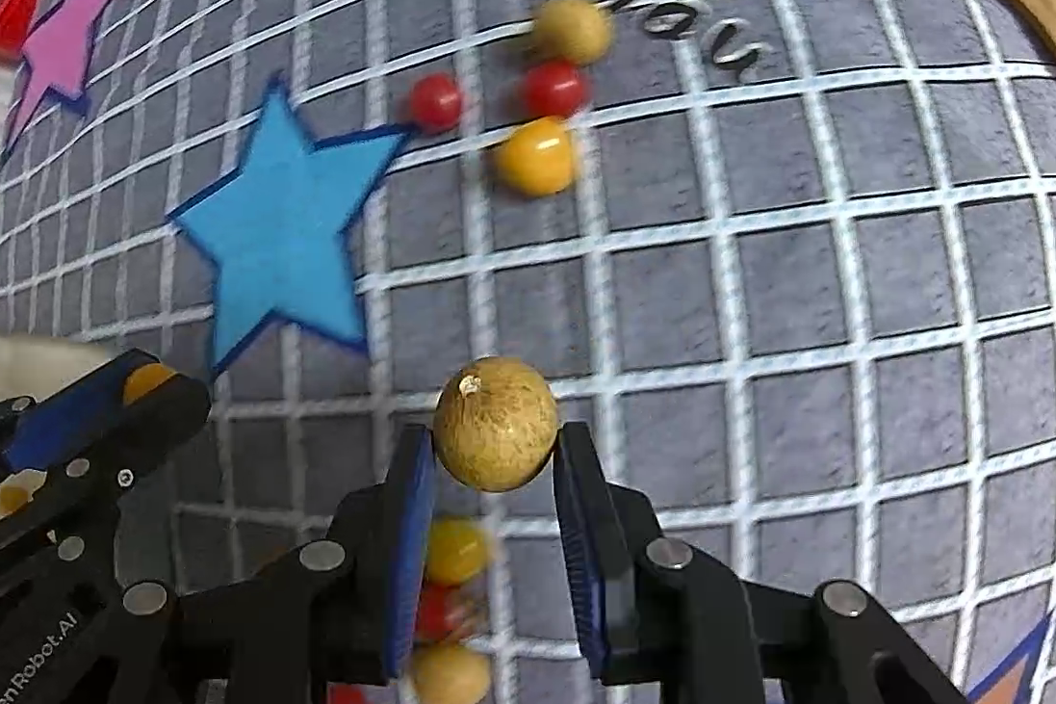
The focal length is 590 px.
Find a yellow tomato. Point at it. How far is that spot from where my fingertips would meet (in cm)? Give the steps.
Where the fingertips would meet: pixel (496, 457), depth ≈ 12.9 cm
Yellow tomato: pixel (536, 157), depth ≈ 17.5 cm
Forward = object depth - fingertip depth = 17.5 - 12.9 = 4.6 cm
Right of the fingertips ≈ 1.3 cm
Down from the fingertips ≈ -7.8 cm
Total distance = sqrt(forward^2 + right^2 + down^2) = sqrt(4.6^2 + 1.3^2 + (-7.8)^2) = 9.1 cm
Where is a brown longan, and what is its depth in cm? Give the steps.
Position in the image: (495, 438)
Edges: (472, 488), (518, 359)
Apparent size = sqrt((518 - 472)^2 + (488 - 359)^2) = 137 px
Physical size ≈ 2.7 cm
Distance = focal length * physical size / apparent size = 590 * 2.7 / 137 = 11.6 cm
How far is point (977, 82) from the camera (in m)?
0.142
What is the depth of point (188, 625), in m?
0.065
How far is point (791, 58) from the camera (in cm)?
16.7
